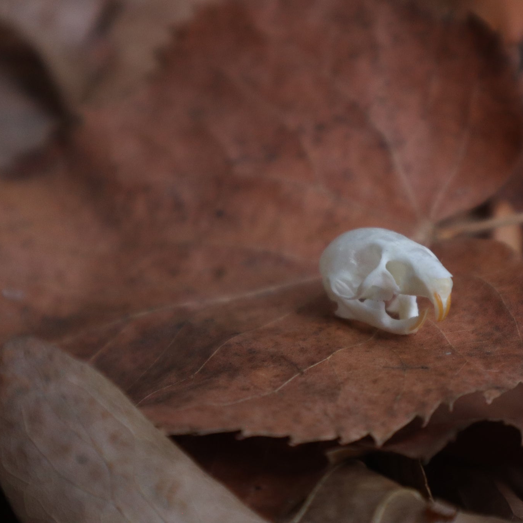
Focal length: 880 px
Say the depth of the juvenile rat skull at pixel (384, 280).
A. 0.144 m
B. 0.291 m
A.
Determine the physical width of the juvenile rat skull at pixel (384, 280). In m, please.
0.016 m
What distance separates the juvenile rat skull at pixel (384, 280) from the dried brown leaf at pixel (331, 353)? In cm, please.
1.6 cm
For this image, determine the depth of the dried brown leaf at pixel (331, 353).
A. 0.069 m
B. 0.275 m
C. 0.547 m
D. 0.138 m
D.
